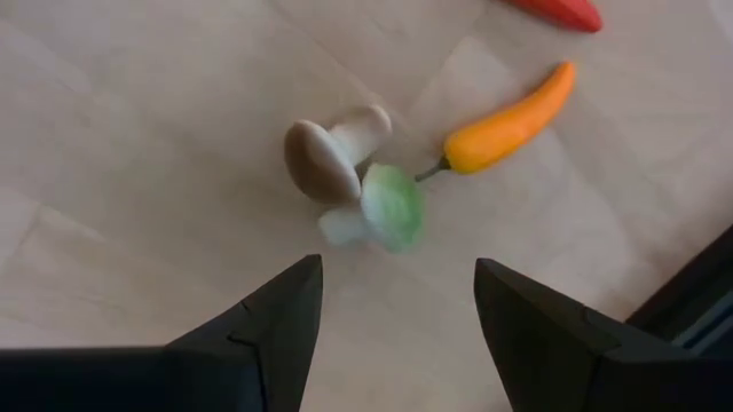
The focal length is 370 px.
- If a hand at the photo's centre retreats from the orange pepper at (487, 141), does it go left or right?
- Left
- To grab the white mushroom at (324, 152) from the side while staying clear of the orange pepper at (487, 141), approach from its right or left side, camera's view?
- Left
